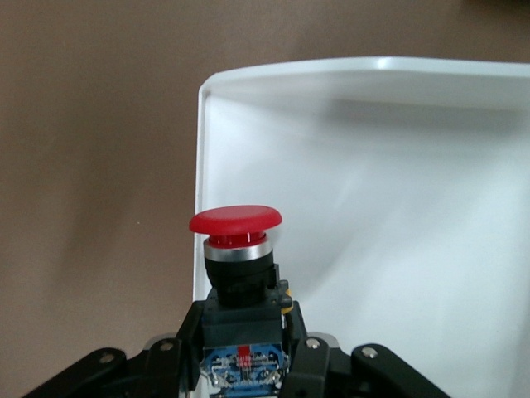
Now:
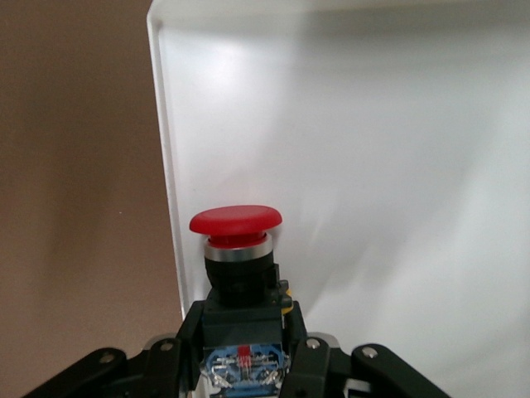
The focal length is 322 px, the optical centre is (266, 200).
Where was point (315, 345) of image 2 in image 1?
on the gripper
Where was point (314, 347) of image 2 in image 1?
on the gripper
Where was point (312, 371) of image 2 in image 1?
on the gripper
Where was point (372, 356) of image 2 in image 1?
on the gripper
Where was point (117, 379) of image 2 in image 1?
on the gripper
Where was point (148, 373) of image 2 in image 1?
on the gripper
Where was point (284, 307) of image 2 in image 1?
on the gripper
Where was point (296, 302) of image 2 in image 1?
on the gripper
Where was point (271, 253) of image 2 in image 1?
on the gripper
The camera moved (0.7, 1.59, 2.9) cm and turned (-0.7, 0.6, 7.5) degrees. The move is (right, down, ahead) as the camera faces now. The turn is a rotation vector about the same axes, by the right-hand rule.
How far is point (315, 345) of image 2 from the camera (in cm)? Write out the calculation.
In image 1: it moves with the camera, so can't triangulate
Depth ≈ 11.4 cm
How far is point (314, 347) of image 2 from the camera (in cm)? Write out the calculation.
In image 1: it moves with the camera, so can't triangulate
Depth ≈ 11.3 cm
